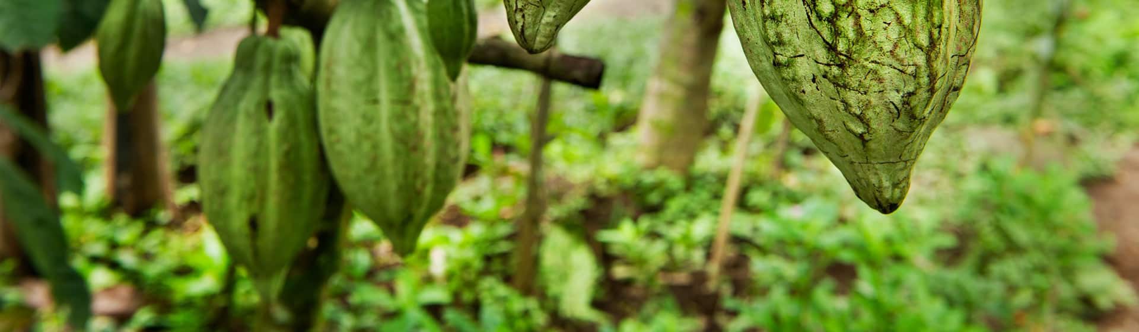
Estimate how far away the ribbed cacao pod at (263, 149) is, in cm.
54.6
